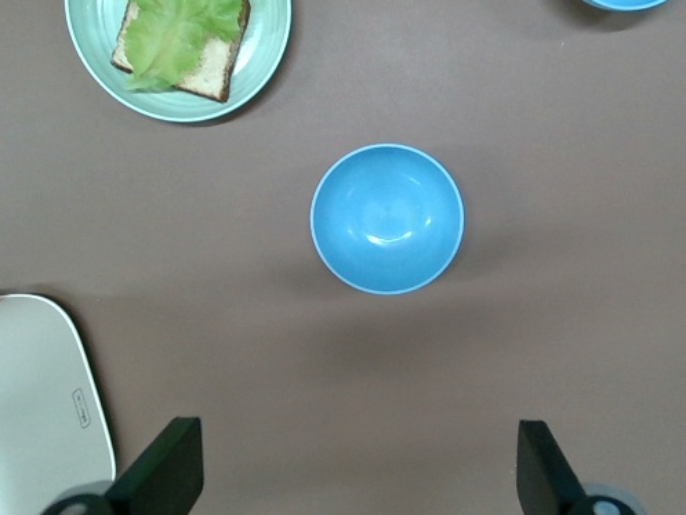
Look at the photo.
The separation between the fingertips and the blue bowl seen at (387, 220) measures 0.348 m.
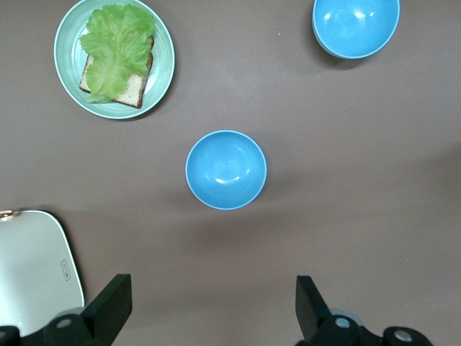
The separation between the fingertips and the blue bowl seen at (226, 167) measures 0.342 m.
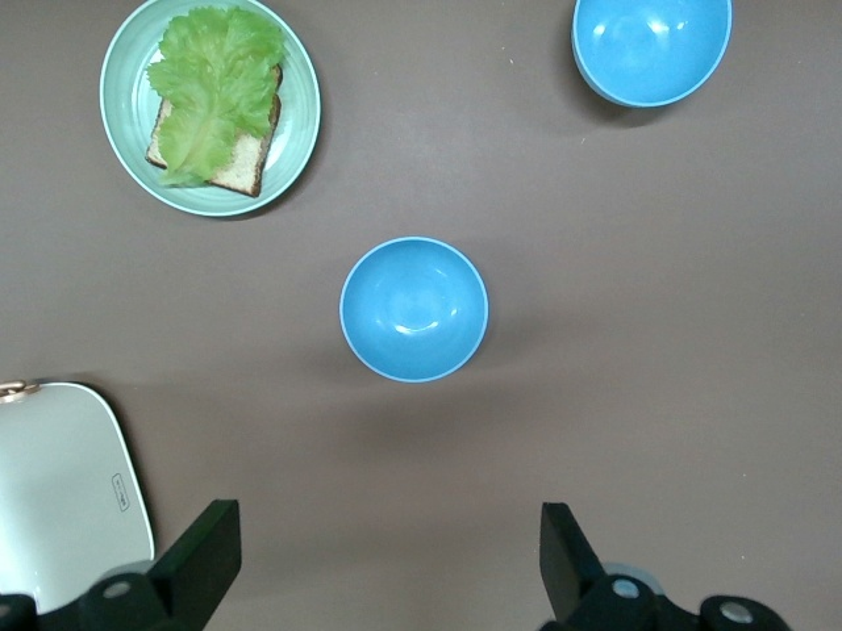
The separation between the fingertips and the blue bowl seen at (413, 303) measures 0.342 m.
